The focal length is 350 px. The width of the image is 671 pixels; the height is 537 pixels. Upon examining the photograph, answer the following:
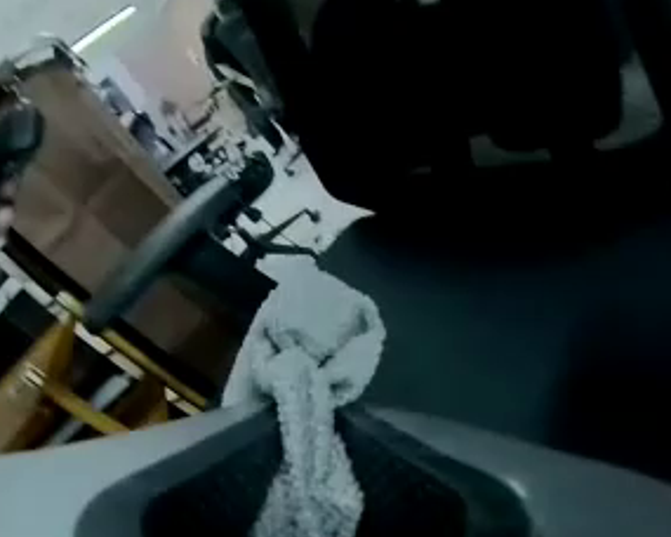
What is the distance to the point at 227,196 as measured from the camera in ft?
1.39

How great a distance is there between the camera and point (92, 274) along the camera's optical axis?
0.60 m

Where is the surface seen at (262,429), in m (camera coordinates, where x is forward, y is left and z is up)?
(0.093, 0.019, -0.044)

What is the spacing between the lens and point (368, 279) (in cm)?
45.1

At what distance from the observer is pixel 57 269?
0.56 m

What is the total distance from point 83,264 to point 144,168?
227mm

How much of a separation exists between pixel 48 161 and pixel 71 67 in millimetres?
200

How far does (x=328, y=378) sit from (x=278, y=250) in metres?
1.49

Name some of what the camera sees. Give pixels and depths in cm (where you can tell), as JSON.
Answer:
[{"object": "chair seat", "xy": [566, 314]}, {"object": "grey cloth", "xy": [319, 389], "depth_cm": 10.3}]

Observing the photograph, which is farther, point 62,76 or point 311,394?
point 62,76

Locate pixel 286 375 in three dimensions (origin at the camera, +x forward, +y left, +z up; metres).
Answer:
(0.101, 0.014, -0.031)

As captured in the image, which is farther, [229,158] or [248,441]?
[229,158]

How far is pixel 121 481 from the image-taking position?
58 millimetres

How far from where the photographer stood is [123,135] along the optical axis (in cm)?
62.5

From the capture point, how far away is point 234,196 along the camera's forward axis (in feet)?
1.42

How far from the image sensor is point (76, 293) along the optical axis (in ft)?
1.91

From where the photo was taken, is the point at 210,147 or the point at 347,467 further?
the point at 210,147

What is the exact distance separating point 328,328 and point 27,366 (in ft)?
2.31
